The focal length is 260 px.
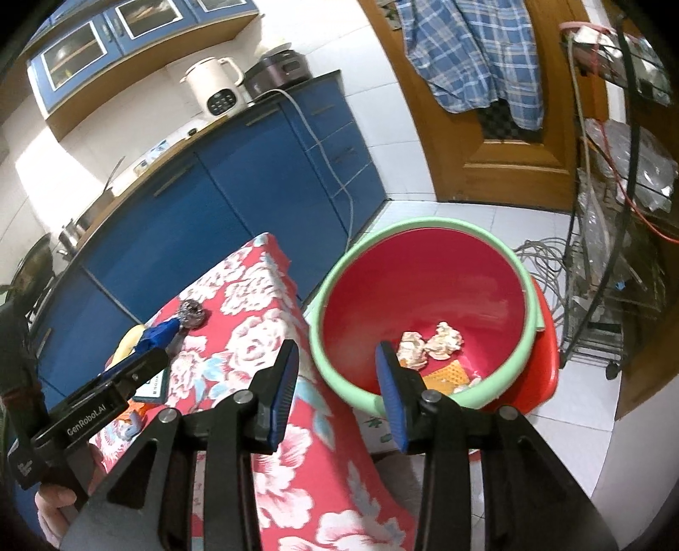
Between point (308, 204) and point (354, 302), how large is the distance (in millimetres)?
736

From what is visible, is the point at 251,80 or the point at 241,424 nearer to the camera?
the point at 241,424

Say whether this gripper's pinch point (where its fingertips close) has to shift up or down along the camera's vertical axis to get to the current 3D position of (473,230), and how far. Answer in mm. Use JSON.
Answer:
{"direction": "up", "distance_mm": 97}

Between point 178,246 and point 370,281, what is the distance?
0.601m

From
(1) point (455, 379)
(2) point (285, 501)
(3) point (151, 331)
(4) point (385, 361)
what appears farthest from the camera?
(1) point (455, 379)

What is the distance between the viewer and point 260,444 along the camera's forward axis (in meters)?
0.063

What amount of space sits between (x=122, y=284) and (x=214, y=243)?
31.8 centimetres

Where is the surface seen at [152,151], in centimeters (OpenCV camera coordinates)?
(-84.0, -59.0, 85.5)

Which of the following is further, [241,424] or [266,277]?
[266,277]

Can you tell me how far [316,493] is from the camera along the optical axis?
14.1 cm

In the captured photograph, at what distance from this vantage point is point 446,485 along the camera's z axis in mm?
42

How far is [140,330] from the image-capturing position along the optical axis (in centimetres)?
40.4

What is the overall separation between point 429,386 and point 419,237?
23.2 cm

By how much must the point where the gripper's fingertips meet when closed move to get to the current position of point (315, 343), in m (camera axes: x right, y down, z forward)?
(-0.023, 0.027, 0.128)

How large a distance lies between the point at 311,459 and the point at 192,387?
19.2 centimetres

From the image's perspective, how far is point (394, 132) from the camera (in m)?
1.063

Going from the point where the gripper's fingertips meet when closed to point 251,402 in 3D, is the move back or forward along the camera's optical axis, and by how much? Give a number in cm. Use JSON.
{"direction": "back", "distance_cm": 5.6}

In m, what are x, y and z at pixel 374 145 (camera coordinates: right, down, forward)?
(0.187, -0.680, 1.178)

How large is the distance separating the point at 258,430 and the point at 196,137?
0.810m

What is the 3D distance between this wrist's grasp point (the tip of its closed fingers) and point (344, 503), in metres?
0.116

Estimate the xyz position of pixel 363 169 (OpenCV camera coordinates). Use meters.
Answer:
(0.129, -0.550, 1.207)

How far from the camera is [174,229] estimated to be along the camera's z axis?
2.093 feet

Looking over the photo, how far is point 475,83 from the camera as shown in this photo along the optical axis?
609 mm

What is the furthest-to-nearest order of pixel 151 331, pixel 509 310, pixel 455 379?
pixel 455 379 → pixel 151 331 → pixel 509 310

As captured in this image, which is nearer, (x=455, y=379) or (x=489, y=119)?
(x=455, y=379)

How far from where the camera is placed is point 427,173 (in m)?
1.153

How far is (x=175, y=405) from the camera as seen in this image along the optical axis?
10.08 inches
